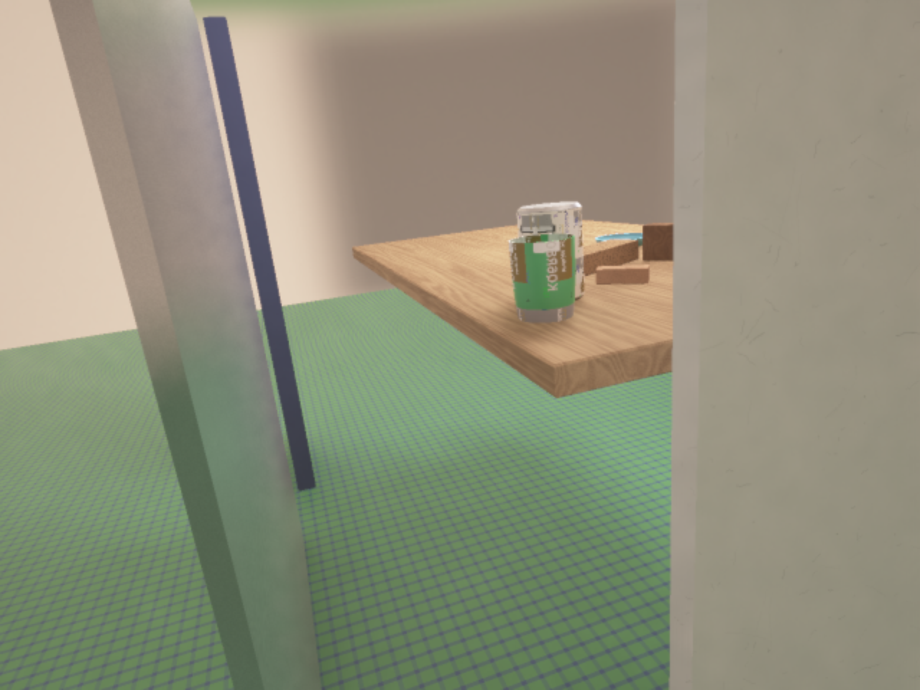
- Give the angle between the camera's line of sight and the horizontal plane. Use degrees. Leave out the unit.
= 17
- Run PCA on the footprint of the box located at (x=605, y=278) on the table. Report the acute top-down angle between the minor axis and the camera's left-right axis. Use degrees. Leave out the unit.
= 67
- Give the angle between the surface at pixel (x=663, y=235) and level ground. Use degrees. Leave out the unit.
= 90
